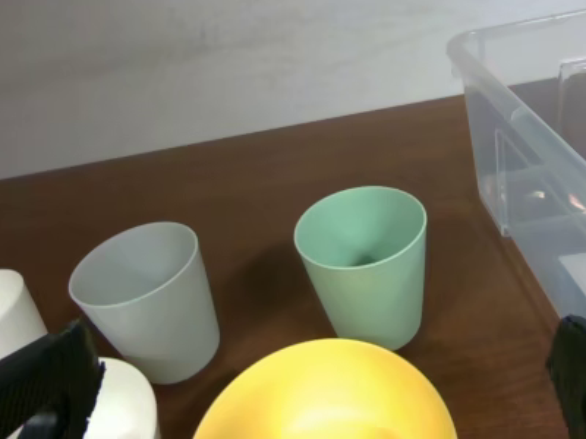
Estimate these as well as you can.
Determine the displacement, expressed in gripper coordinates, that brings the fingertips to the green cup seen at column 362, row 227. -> 0.023 m to the right, then 0.100 m down, then 0.202 m forward
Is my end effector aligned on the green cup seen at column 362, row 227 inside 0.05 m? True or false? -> False
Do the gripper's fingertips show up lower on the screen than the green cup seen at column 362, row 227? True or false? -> True
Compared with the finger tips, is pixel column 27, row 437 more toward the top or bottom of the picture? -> Bottom
